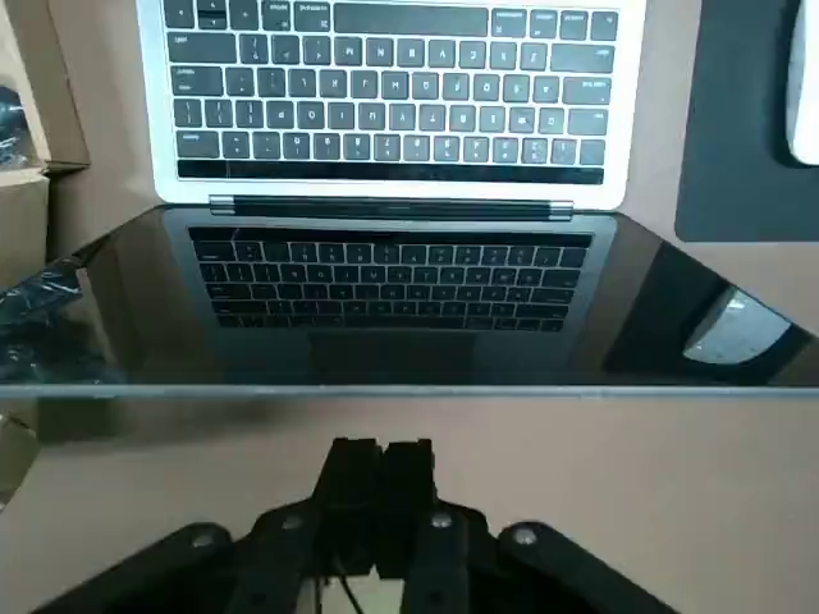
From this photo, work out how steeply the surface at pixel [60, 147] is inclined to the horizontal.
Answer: 89°.
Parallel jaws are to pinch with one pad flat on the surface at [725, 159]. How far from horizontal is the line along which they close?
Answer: 90°.
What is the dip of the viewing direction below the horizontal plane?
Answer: 76°.
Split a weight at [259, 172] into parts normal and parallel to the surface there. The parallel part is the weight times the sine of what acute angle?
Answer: 0°.
